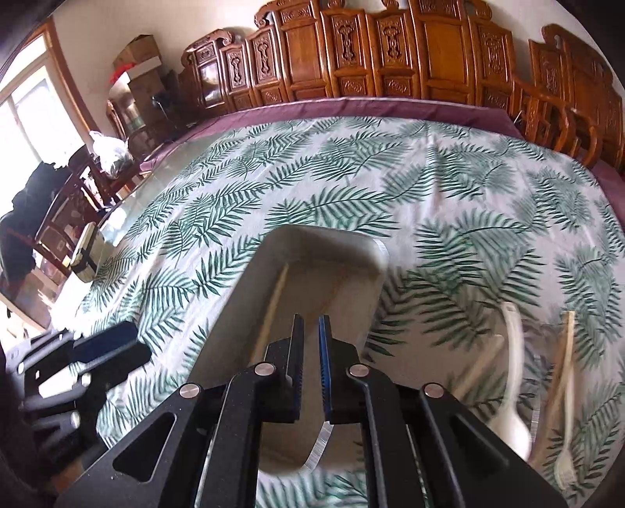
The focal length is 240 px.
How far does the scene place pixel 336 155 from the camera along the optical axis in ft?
1.342

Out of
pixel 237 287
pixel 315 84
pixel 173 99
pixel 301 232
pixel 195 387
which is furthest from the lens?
pixel 173 99

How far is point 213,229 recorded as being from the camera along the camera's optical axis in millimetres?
361

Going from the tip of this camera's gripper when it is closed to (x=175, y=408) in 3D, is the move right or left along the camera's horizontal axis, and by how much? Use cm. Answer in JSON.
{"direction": "left", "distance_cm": 4.2}

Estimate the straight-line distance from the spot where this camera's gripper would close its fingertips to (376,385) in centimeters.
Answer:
6.3

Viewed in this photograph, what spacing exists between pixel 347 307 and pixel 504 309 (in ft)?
0.554

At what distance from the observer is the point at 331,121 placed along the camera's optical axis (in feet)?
1.686

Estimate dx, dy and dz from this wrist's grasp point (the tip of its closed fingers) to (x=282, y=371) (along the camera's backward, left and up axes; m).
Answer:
(0.048, 0.012, -0.003)

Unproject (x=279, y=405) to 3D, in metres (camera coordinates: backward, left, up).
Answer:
(-0.067, 0.010, -0.045)

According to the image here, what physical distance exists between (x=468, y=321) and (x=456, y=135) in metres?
0.414

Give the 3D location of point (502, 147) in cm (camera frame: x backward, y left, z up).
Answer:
(-34.1, -40.3, 24.5)

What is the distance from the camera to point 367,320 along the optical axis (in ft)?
0.719

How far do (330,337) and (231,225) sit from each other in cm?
29.9

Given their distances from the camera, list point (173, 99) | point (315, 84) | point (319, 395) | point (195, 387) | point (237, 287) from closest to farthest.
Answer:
point (195, 387), point (319, 395), point (237, 287), point (315, 84), point (173, 99)

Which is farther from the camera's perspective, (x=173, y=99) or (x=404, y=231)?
(x=173, y=99)

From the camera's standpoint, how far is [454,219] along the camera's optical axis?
0.874 ft

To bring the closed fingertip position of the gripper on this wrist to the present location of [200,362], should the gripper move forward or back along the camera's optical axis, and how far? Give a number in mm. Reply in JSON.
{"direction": "forward", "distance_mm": 47}

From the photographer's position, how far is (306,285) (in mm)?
257

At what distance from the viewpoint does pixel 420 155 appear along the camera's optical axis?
14.27 inches

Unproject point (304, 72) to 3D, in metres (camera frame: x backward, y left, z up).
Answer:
(-0.972, 0.035, 1.005)

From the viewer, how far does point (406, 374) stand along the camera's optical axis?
0.182 meters

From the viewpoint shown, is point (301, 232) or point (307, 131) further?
point (307, 131)

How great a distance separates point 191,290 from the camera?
0.970ft

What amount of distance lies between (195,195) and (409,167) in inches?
16.40

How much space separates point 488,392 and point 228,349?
0.246 meters

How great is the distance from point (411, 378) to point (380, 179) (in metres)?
0.278

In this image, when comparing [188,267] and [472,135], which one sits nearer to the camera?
[188,267]
